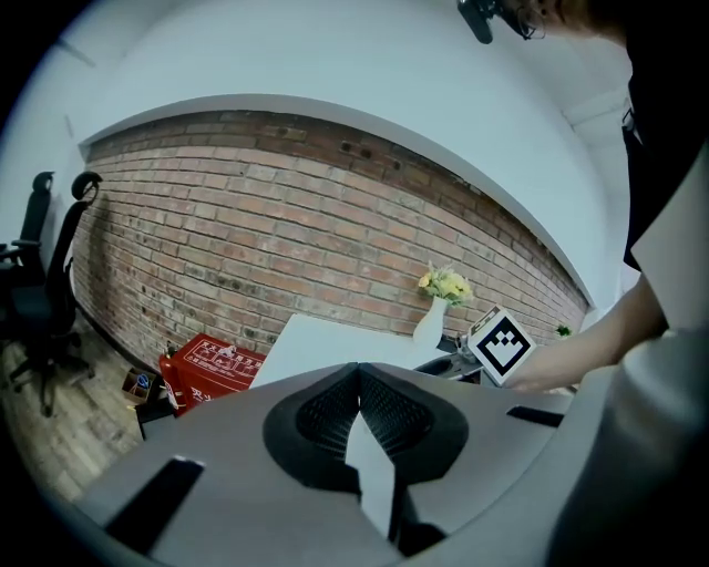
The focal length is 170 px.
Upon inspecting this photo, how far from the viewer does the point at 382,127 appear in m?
0.408

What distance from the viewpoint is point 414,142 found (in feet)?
1.409

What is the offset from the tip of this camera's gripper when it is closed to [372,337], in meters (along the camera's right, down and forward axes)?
(0.052, 0.140, 0.468)

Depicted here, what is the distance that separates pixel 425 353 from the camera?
0.543m

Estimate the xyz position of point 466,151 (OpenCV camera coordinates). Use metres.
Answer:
(0.369, -0.440, 0.408)

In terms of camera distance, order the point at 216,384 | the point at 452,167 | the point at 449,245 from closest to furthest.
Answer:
1. the point at 216,384
2. the point at 452,167
3. the point at 449,245

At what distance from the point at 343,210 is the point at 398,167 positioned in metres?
0.264

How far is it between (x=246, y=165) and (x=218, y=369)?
0.714 meters

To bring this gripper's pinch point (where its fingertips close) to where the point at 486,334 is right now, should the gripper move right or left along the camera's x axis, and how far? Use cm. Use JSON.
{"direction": "right", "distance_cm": 14.3}

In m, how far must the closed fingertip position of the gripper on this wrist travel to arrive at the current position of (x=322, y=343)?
0.373

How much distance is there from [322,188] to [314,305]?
0.405 metres

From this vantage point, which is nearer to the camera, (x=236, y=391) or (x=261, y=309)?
(x=236, y=391)

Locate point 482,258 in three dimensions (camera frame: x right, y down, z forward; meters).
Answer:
(0.567, -0.110, 0.643)

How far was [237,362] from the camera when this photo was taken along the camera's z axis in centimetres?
49.1

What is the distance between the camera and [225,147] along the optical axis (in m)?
0.429

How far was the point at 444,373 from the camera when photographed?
0.653 feet

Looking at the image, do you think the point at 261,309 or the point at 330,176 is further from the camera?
the point at 261,309

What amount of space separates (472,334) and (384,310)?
1.442 feet

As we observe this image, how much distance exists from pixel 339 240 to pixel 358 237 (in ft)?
0.215

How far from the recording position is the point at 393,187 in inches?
21.43

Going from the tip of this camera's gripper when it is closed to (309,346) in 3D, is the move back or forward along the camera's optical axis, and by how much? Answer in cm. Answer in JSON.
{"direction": "forward", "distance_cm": 30.9}

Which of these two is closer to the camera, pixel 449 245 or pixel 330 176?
pixel 330 176

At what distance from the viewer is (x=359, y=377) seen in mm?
99

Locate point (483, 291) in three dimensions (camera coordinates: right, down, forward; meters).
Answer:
(0.600, 0.041, 0.675)

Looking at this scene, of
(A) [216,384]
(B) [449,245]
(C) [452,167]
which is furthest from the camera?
(B) [449,245]

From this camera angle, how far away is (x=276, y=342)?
379mm

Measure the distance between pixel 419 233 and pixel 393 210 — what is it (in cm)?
12.6
